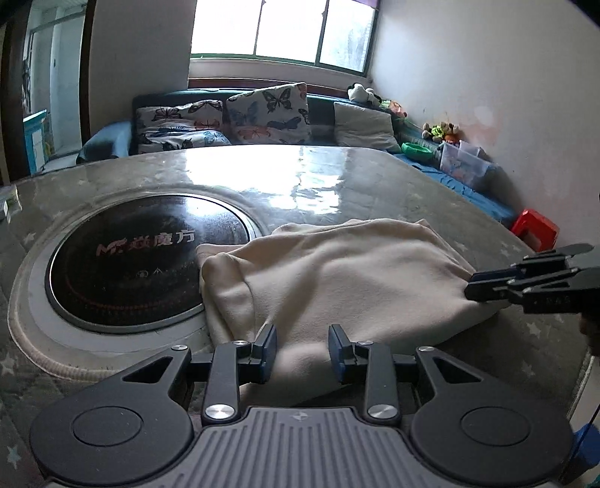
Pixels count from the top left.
> Given 300 cm, is the red stool near (536, 229) nearer the camera than that?
Yes.
> How far is the cream garment near (337, 270) to pixel (334, 377)? Reply in plain English.
About 9.1 cm apart.
> quick check: pixel (369, 56) or the round black hob near (142, 255) closer to cam? Reply in plain English.
The round black hob near (142, 255) is the nearer one.
> Say the depth of the quilted grey table near (337, 180). Reply in plain English.
Maybe 46.6 cm.
> Pixel (334, 377) and the cream garment near (337, 270): which of them is farther from the lens? Reply in plain English.
The cream garment near (337, 270) is the farther one.
> How far does the camera sit from pixel (240, 73)? Reply in plain English.
Roughly 218.6 cm.
